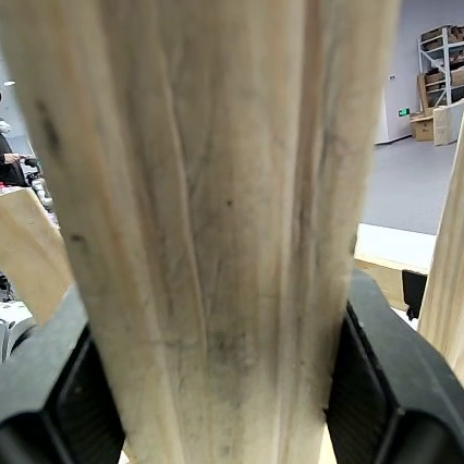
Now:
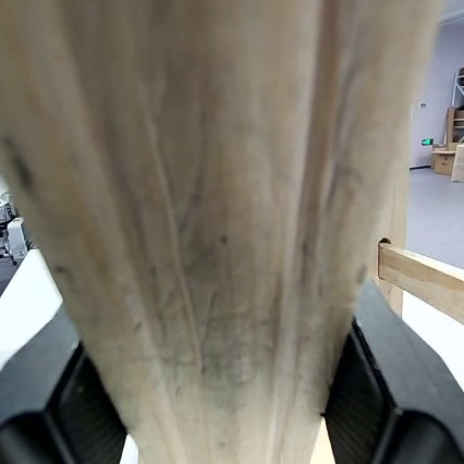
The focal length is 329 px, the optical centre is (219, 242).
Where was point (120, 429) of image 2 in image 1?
on the gripper
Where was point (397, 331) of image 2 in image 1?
on the gripper
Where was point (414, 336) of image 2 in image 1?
on the gripper
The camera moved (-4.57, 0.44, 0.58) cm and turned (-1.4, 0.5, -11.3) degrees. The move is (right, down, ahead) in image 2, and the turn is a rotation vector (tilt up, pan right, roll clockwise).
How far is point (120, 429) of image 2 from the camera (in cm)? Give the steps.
Same point in image 1: it moves with the camera, so can't triangulate
Depth ≈ 6.9 cm
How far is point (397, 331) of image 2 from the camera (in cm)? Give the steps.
Same point in image 1: it moves with the camera, so can't triangulate
Depth ≈ 6.0 cm
